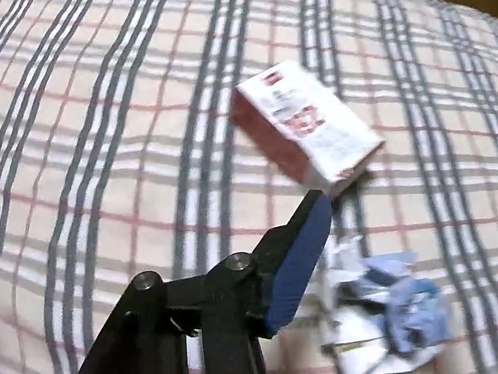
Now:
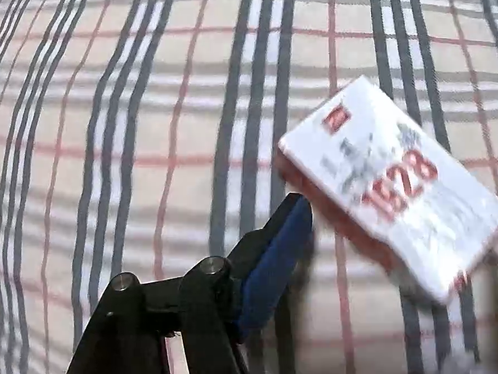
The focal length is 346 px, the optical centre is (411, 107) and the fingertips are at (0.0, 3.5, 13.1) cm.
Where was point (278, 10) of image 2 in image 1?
[237, 25]
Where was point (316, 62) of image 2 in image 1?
[260, 59]
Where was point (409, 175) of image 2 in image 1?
[316, 113]
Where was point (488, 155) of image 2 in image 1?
[375, 123]
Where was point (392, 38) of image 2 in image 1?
[312, 49]
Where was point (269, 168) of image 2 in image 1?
[225, 116]
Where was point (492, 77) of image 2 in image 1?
[382, 77]
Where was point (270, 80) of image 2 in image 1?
[229, 67]
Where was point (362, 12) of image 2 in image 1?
[293, 31]
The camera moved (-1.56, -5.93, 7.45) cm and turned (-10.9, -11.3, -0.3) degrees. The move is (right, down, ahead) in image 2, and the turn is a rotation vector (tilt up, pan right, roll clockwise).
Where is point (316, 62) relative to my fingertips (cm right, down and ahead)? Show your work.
Same point in image 1: (260, 59)
Lens distortion: significant, but it mostly cancels in the depth
With the camera's turn undone = (260, 59) rotated by (10.9, 11.3, 0.3) degrees = (332, -6)
Shift in y = -6 − 62 = -68 px
Pixels from centre = -6 − 107 = -113 px
Depth = (focal length × move down − pixels from centre × move ahead) / shift = (346 × (-5.93) − (-113) × 7.45) / (-68) = (-2051.78 − (-841.85)) / (-68) = -1209.93 / (-68) = 17.8 cm
Right of the camera ≈ -5.1 cm
Down from the camera ≈ -2.4 cm
From the fingertips = (right, down, depth) − fingertips = (-5.1, -2.4, 17.8) − (0.0, 3.5, 13.1) = (-5.1, -5.9, 4.7) cm
If I closed now, would that point be between the fingertips? no
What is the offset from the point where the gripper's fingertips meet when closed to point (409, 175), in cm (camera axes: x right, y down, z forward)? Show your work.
Same point in image 1: (316, 113)
Lens distortion: small
With the camera's turn undone = (316, 113) rotated by (10.9, 11.3, 0.3) degrees = (386, 47)
Shift in y = 47 − 175 = -128 px
Pixels from centre = 47 − 107 = -60 px
Depth = (focal length × move down − pixels from centre × move ahead) / shift = (346 × (-5.93) − (-60) × 7.45) / (-128) = (-2051.78 − (-447)) / (-128) = -1604.78 / (-128) = 12.5 cm
Right of the camera = (x − centre x) × depth / focal length = (409 − 411) × 12.5 / 346 = -0.1 cm
Down from the camera = (y − centre y) × depth / focal length = (175 − 107) × 12.5 / 346 = 2.5 cm
From the fingertips = (right, down, depth) − fingertips = (-0.1, 2.5, 12.5) − (0.0, 3.5, 13.1) = (-0.1, -1.0, -0.6) cm
If I closed now, would that point be between the fingertips? maybe
